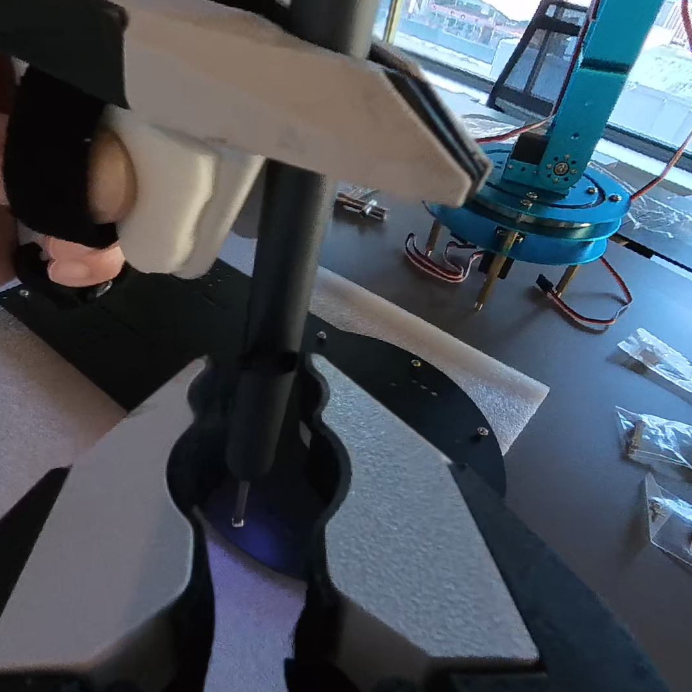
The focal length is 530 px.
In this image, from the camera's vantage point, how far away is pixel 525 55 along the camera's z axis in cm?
261.2

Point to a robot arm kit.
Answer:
[591,159]

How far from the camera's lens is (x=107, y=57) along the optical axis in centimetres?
9.3

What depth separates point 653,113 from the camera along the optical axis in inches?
134.07

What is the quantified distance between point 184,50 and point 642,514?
281mm

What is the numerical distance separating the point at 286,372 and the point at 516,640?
92mm

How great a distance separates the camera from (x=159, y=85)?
9.4 centimetres

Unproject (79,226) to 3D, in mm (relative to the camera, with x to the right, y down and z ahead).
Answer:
(-64, -28, 120)

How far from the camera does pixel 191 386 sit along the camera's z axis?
0.11m

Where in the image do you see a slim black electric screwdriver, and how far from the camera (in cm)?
(288, 256), 12.6 cm

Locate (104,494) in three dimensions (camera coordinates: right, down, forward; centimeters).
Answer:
(-4.1, 2.5, 8.1)

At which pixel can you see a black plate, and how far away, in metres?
(408, 390), 0.292 metres

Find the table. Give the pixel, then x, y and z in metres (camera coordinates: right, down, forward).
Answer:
(659, 593), at (0.131, 0.109, 0.239)

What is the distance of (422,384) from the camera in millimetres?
297

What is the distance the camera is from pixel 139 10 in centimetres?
9.0

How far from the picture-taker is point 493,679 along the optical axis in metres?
0.06
